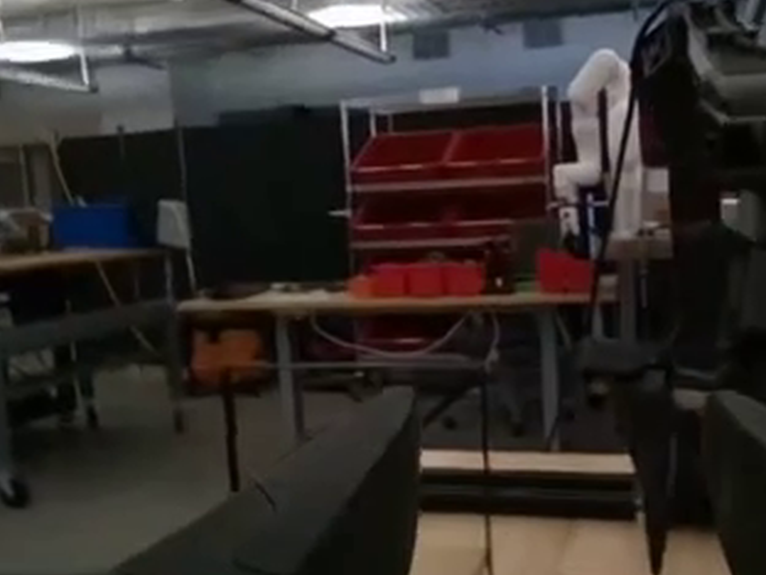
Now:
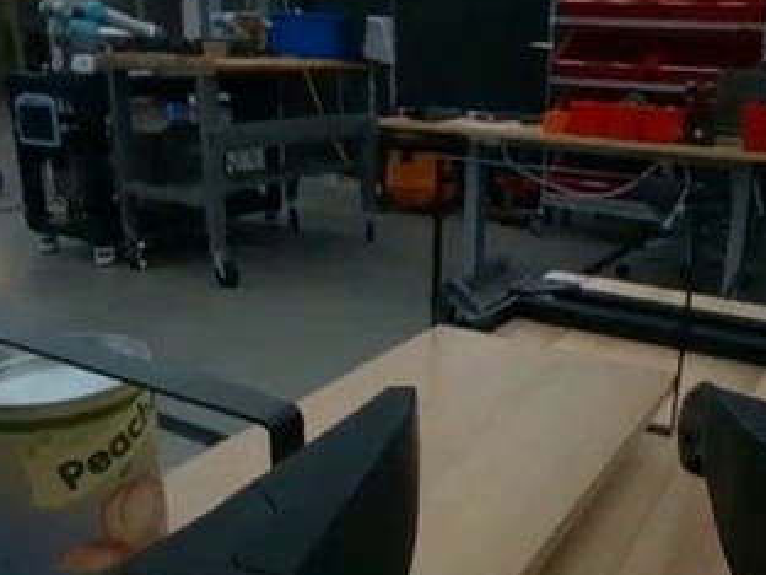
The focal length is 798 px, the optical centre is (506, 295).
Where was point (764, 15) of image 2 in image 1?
[543, 169]
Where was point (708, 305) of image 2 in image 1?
[510, 464]
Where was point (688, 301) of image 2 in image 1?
[487, 463]
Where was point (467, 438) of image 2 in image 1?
out of view
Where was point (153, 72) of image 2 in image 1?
out of view
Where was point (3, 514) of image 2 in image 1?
out of view
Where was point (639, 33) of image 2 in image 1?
[432, 194]
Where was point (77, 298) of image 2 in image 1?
out of view
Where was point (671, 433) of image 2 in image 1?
out of view
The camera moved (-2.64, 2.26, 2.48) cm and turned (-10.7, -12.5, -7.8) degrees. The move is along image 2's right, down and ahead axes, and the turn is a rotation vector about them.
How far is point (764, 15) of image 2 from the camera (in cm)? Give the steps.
Match in image 1: (543, 169)
Lens distortion: small
With the camera's turn undone = (543, 169) rotated by (10.7, 12.5, 7.8) degrees = (758, 21)
Shift in x = 758 - 764 = -6 px, too small to triangulate
Depth: about 337.4 cm
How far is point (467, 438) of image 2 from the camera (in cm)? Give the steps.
Match in image 1: out of view, so can't triangulate
Depth: about 45.7 cm
